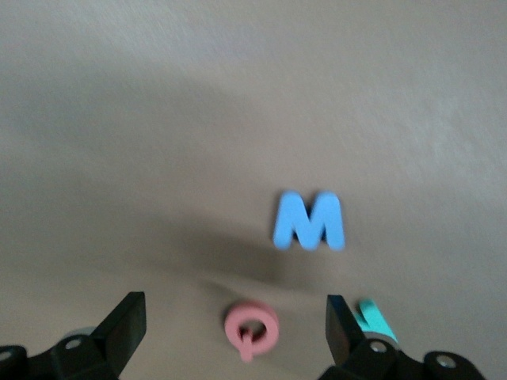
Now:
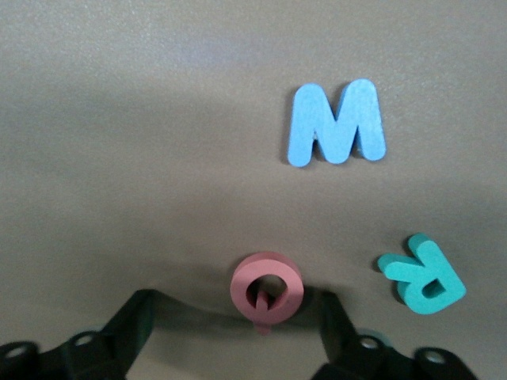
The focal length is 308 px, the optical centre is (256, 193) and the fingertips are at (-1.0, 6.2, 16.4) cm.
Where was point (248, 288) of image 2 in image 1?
[238, 326]
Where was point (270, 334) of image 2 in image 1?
[252, 360]
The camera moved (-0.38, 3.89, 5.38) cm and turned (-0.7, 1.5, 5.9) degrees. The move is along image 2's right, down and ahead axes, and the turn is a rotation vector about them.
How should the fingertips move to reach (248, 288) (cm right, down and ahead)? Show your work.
Same point in image 1: (238, 326)
Lens distortion: small
With the camera's turn undone = (238, 326) rotated by (0.7, -1.5, -5.9) degrees = (244, 323)
Disparity in y = 323 − 288 = 35 px
Pixels from centre = 323 − 193 = 130 px
Depth = (focal length × move down − pixels from centre × move ahead) ÷ disparity = (308 × 3.89 − 130 × 5.38) ÷ 35 = (1198.12 − 699.4) ÷ 35 = 498.72 ÷ 35 = 14.2 cm
Right of the camera = (x − centre x) × depth ÷ focal length = (248 − 256) × 14.2 ÷ 308 = -0.4 cm
Down from the camera = (y − centre y) × depth ÷ focal length = (288 − 193) × 14.2 ÷ 308 = 4.4 cm
Offset = (right, down, depth) − fingertips = (-0.4, 4.4, 14.2) − (-1.0, 6.2, 16.4) = (0.6, -1.8, -2.2) cm
Is that point where the fingertips would close? no
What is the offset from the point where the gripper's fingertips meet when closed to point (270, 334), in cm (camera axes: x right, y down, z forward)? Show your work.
Same point in image 1: (252, 360)
Lens distortion: small
With the camera's turn undone = (252, 360) rotated by (0.7, -1.5, -5.9) degrees = (261, 355)
Disparity in y = 355 − 334 = 21 px
Pixels from centre = 355 − 193 = 162 px
Depth = (focal length × move down − pixels from centre × move ahead) ÷ disparity = (308 × 3.89 − 162 × 5.38) ÷ 21 = (1198.12 − 871.56) ÷ 21 = 326.56 ÷ 21 = 15.6 cm
Right of the camera = (x − centre x) × depth ÷ focal length = (270 − 256) × 15.6 ÷ 308 = 0.7 cm
Down from the camera = (y − centre y) × depth ÷ focal length = (334 − 193) × 15.6 ÷ 308 = 7.1 cm
Offset = (right, down, depth) − fingertips = (0.7, 7.1, 15.6) − (-1.0, 6.2, 16.4) = (1.7, 0.9, -0.8) cm
Is that point where the fingertips would close? yes
